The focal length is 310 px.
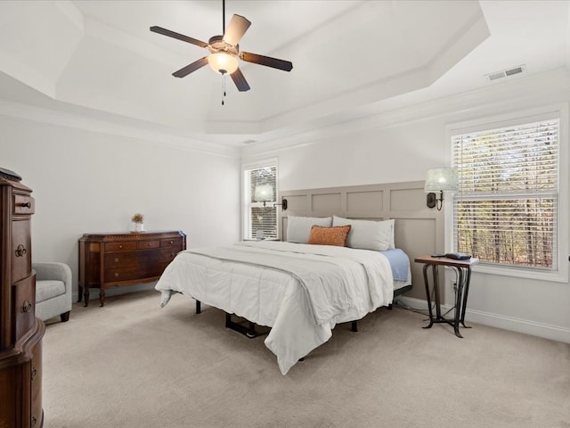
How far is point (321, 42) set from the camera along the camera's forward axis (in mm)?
3510

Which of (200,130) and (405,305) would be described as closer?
(405,305)

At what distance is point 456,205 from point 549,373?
6.12 feet

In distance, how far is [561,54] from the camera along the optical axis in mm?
2729

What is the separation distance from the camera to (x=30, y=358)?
1.30 metres

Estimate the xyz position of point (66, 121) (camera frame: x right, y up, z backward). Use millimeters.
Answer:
(-2926, 1234, -4207)

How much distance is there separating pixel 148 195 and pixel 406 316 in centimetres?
415

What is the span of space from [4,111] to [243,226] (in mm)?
3967

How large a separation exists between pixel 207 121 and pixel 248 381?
13.5ft

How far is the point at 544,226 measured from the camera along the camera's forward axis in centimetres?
314

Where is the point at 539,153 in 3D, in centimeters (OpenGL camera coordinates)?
(256, 60, -316)

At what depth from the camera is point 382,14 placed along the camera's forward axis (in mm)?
3049

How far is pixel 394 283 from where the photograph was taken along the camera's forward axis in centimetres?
357

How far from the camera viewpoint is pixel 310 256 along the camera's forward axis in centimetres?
318

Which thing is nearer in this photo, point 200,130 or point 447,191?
point 447,191

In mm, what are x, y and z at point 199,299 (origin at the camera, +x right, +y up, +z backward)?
(-884, -884, -3268)

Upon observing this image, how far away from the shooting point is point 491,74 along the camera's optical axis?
3.10 metres

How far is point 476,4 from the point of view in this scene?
8.11 ft

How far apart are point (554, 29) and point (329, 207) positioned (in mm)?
3170

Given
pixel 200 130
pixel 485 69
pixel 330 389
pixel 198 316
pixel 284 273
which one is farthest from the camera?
pixel 200 130

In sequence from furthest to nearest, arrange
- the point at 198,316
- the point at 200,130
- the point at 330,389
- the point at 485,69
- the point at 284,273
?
the point at 200,130
the point at 198,316
the point at 485,69
the point at 284,273
the point at 330,389

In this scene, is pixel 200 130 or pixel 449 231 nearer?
pixel 449 231

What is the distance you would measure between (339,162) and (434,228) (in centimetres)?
169
